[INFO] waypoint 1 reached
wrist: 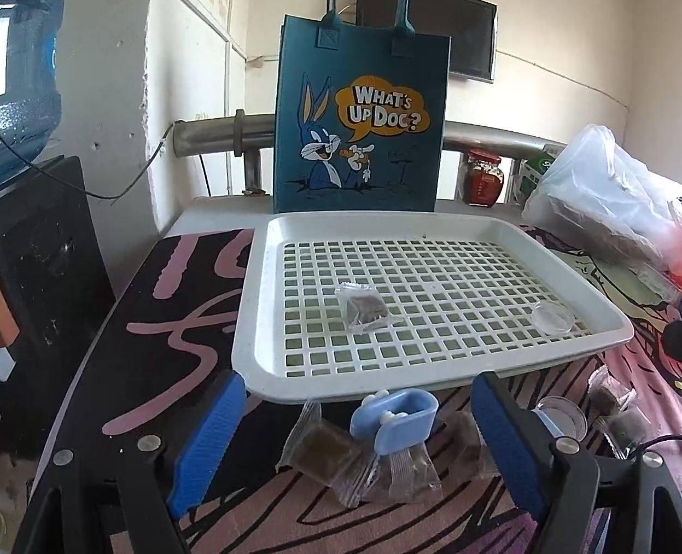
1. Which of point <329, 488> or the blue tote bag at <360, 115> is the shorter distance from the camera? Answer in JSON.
{"estimate": "point <329, 488>"}
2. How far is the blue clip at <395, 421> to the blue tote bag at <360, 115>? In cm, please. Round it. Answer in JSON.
{"estimate_cm": 44}
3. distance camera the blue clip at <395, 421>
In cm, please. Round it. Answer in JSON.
{"estimate_cm": 14}
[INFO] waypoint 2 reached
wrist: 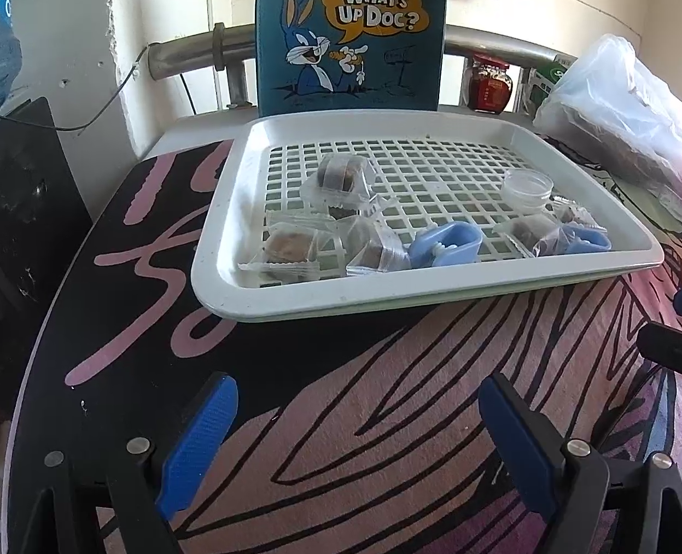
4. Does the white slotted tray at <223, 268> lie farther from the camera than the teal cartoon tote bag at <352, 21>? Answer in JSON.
{"estimate": false}
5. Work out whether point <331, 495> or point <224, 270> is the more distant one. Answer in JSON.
{"estimate": "point <224, 270>"}
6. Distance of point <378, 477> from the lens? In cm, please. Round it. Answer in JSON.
{"estimate_cm": 11}
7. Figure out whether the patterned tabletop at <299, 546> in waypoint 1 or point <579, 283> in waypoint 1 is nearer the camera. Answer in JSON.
{"estimate": "patterned tabletop at <299, 546> in waypoint 1"}
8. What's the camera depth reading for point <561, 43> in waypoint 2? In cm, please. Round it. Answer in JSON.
{"estimate_cm": 129}
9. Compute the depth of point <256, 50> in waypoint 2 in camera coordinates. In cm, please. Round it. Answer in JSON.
{"estimate_cm": 35}
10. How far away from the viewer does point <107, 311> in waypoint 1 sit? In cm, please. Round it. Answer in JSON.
{"estimate_cm": 39}
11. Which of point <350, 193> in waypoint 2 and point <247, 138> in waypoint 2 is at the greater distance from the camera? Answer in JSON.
{"estimate": "point <247, 138> in waypoint 2"}
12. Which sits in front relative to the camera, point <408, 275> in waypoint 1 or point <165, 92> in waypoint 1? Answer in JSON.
{"estimate": "point <408, 275> in waypoint 1"}
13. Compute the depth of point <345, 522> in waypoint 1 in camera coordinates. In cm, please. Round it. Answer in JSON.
{"estimate_cm": 13}
